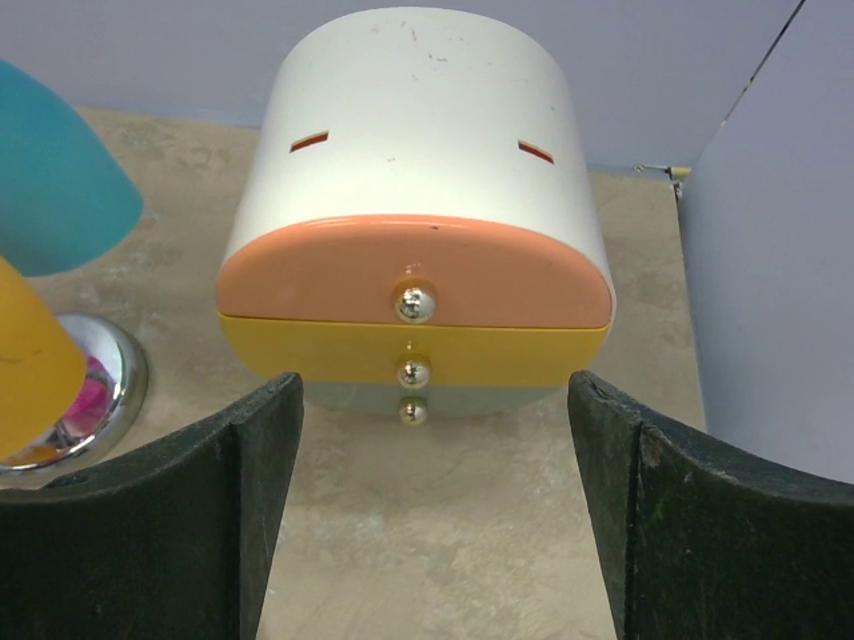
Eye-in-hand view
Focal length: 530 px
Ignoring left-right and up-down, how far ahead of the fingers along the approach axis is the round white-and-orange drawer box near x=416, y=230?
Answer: ~3.7 inches
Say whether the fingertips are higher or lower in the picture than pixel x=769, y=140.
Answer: lower
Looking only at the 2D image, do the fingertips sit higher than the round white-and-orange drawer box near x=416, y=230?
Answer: no
